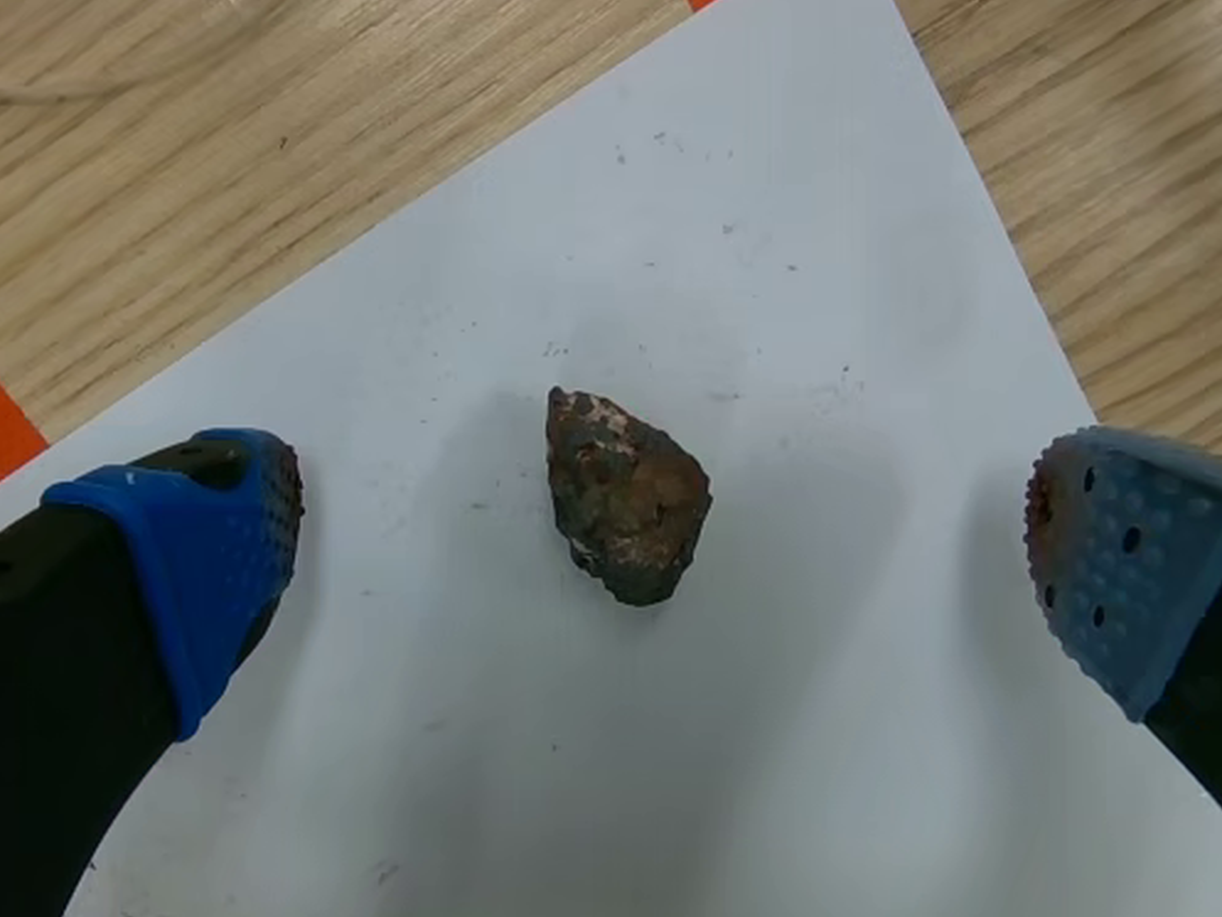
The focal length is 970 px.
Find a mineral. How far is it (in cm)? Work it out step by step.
Position in the image: (628, 497)
Opposite edges: (547, 460), (695, 548)
Apparent size = sqrt((695 - 547)^2 + (548 - 460)^2) = 172 px
True size ≈ 2.2 cm
Depth = focal length * true size / apparent size = 970 * 2.2 / 172 = 12.4 cm
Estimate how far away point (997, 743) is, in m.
0.144
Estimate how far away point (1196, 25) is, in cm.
12.3
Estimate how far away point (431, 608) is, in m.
0.130
